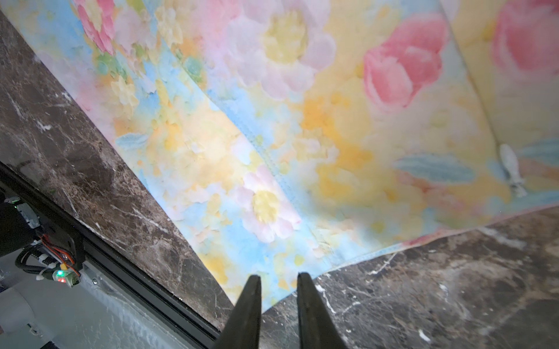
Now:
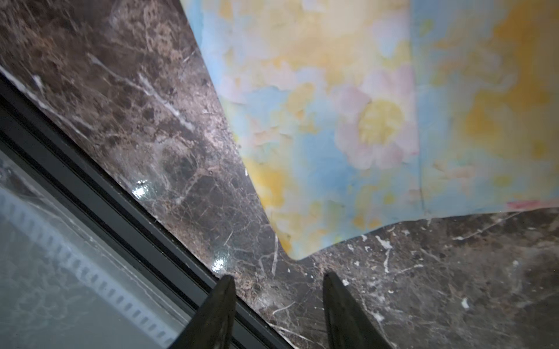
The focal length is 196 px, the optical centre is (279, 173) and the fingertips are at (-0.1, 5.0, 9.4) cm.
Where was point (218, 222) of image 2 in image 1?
[205, 290]
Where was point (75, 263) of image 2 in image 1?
[144, 332]
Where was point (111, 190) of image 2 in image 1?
[145, 279]
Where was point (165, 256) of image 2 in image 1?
[187, 320]
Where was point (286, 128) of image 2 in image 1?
[213, 226]
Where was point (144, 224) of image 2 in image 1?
[168, 299]
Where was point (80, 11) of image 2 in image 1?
[101, 185]
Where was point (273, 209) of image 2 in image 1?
[223, 286]
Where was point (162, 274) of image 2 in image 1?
[190, 334]
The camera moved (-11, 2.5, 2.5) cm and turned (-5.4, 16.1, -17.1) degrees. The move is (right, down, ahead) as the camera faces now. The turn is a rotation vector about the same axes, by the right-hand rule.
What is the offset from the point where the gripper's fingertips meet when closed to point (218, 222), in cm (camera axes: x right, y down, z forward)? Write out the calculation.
Match in image 1: (205, 290)
Lens distortion: small
With the camera's turn undone = (205, 290) rotated by (5.4, -16.1, 17.1) degrees = (104, 247)
Shift in x = 104 − 218 = -114 px
Pixels from centre = 104 − 279 = -175 px
Depth = (focal length × move right − pixels from centre × move ahead) ÷ shift = (196 × (-11) − (-175) × 2.5) ÷ (-114) = (-2156 − (-437.5)) ÷ (-114) = -1718.5 ÷ (-114) = 15.1 cm
Right of the camera ≈ -4.8 cm
Down from the camera ≈ 3.6 cm
From the fingertips = (right, down, depth) − fingertips = (-4.8, 3.6, 15.1) − (-0.1, 5.0, 9.4) = (-4.7, -1.4, 5.7) cm
If I closed now, would that point be between the fingertips? no
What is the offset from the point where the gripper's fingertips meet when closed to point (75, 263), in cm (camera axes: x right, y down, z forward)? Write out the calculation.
Match in image 1: (144, 332)
Lens distortion: small
With the camera's turn undone = (144, 332) rotated by (5.4, -16.1, 17.1) degrees = (1, 283)
Shift in x = 1 − 75 = -74 px
Pixels from centre = 1 − 279 = -278 px
Depth = (focal length × move right − pixels from centre × move ahead) ÷ shift = (196 × (-11) − (-278) × 2.5) ÷ (-74) = (-2156 − (-695)) ÷ (-74) = -1461 ÷ (-74) = 19.7 cm
Right of the camera ≈ -20.7 cm
Down from the camera ≈ 8.5 cm
From the fingertips = (right, down, depth) − fingertips = (-20.7, 8.5, 19.7) − (-0.1, 5.0, 9.4) = (-20.6, 3.5, 10.3) cm
If I closed now, would that point be between the fingertips? no
